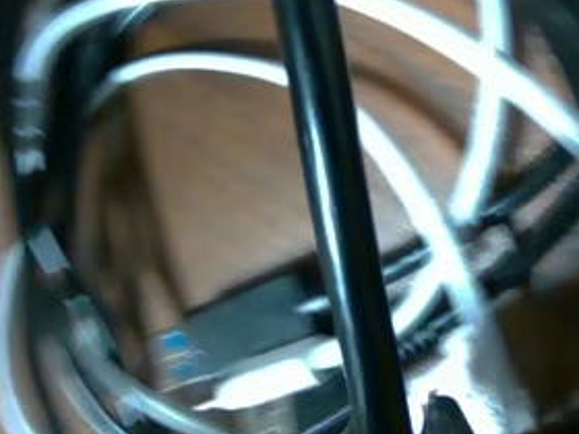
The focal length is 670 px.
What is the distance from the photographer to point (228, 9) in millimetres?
127

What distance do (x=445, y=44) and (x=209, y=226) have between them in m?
0.059

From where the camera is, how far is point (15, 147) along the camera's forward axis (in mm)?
146

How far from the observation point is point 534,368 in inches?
3.96

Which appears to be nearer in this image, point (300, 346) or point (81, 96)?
point (300, 346)

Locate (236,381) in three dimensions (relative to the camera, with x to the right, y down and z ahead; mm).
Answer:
(-9, 30, 126)

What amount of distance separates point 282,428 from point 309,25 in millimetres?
78

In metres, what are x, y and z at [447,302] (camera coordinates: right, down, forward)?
(0.025, 0.014, 0.103)

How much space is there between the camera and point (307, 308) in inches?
4.68

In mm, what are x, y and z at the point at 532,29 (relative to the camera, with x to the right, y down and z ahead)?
(36, -28, 95)

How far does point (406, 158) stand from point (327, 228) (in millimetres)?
37

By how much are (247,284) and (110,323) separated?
36 mm

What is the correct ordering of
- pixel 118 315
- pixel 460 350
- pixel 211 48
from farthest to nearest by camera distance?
pixel 118 315 → pixel 211 48 → pixel 460 350

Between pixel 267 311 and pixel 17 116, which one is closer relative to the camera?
pixel 267 311

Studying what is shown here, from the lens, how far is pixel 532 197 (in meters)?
0.097

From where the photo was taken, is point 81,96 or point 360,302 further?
point 81,96

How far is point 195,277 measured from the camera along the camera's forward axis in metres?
0.138

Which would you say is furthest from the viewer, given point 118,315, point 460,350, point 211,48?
point 118,315

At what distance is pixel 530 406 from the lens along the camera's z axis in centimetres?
10.1

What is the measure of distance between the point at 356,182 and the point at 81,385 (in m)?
0.096

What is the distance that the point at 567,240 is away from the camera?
0.314 feet

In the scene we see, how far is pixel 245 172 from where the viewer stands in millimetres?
128
